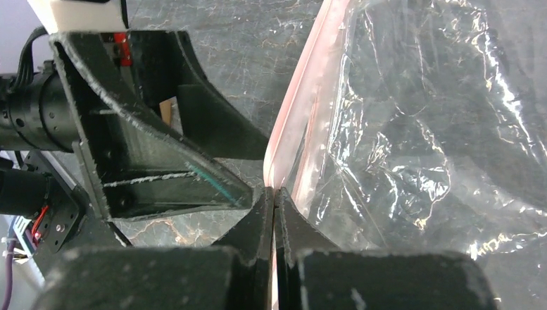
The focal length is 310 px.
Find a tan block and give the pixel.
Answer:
(165, 112)

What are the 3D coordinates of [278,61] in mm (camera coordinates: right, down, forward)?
(5, -97, 318)

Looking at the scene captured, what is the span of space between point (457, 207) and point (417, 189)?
2.8 centimetres

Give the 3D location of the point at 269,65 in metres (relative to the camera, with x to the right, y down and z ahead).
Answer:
(-0.004, -0.095, 0.323)

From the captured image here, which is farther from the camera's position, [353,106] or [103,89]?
[353,106]

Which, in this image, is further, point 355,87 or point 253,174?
point 253,174

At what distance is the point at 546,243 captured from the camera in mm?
182

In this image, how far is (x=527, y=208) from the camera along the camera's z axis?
19.0cm

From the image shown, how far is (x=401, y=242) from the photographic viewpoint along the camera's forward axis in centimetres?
21.9

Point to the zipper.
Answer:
[301, 94]

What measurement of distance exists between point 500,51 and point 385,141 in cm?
10.5

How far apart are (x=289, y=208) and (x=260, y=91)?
0.225 meters

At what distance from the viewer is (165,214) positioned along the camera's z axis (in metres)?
0.175

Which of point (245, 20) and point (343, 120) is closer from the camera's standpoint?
point (343, 120)

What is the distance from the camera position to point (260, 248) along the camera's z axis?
0.077m

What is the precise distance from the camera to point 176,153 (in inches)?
6.38

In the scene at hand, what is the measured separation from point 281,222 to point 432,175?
168mm

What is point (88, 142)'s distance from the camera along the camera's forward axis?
0.496ft

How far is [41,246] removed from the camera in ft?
1.365
